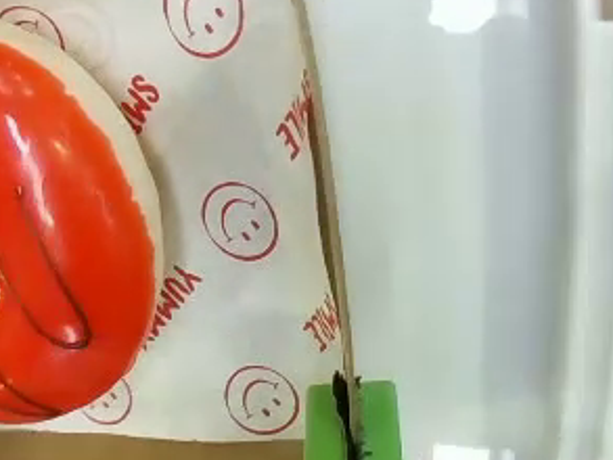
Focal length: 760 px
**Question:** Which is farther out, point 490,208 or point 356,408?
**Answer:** My answer is point 490,208.

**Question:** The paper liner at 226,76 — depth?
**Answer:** I'd estimate 0.161 m.

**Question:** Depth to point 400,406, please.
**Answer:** The depth is 0.182 m.

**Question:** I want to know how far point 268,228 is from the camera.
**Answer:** The camera is 0.170 m from point 268,228.

